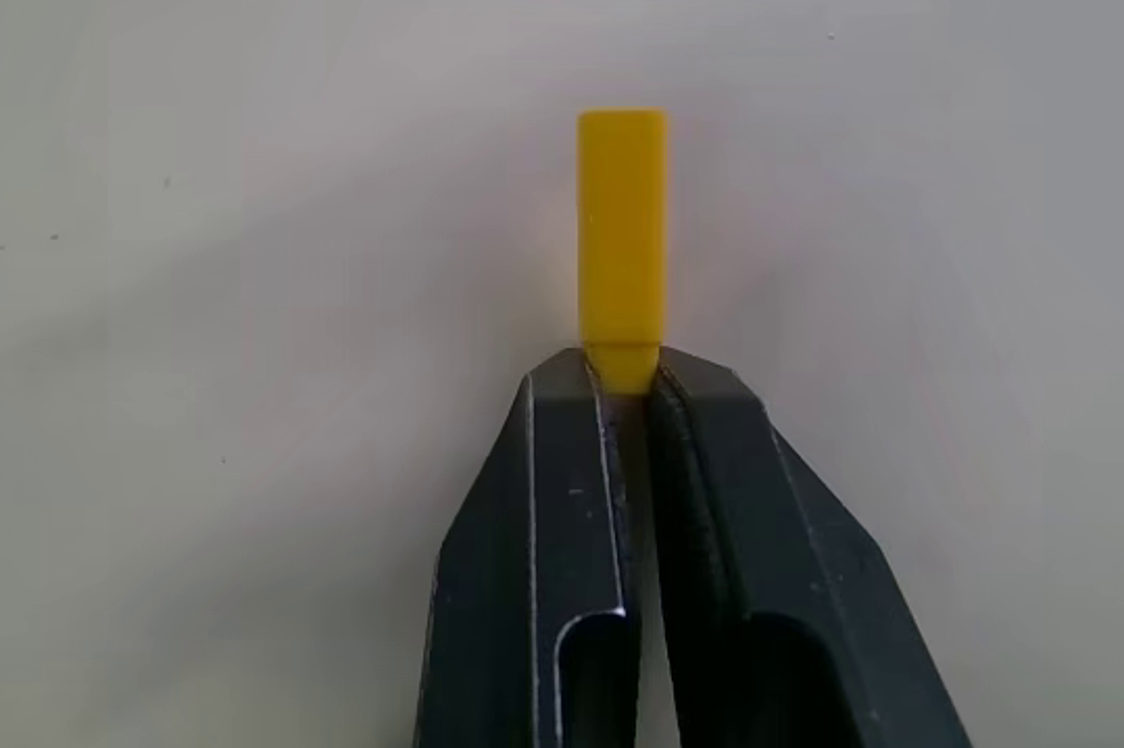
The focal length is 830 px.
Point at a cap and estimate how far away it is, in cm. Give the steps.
Pixel: (622, 238)
Endpoints: (622, 109), (622, 392)
Apparent size = 392 - 109 = 283 px
Physical size ≈ 3.1 cm
Depth = focal length * physical size / apparent size = 830 * 3.1 / 283 = 9.1 cm
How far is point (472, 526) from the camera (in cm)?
6.8
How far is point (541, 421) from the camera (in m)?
0.075
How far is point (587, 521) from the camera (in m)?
0.066
